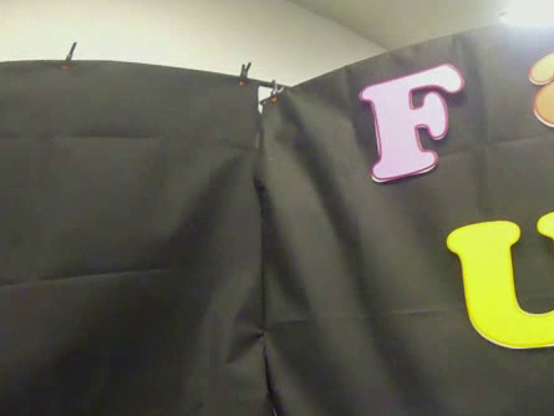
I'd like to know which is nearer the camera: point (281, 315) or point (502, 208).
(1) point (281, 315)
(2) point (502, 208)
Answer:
2
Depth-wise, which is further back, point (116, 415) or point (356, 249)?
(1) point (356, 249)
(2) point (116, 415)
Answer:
1
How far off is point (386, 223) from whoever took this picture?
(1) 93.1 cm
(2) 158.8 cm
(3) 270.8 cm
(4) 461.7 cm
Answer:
1
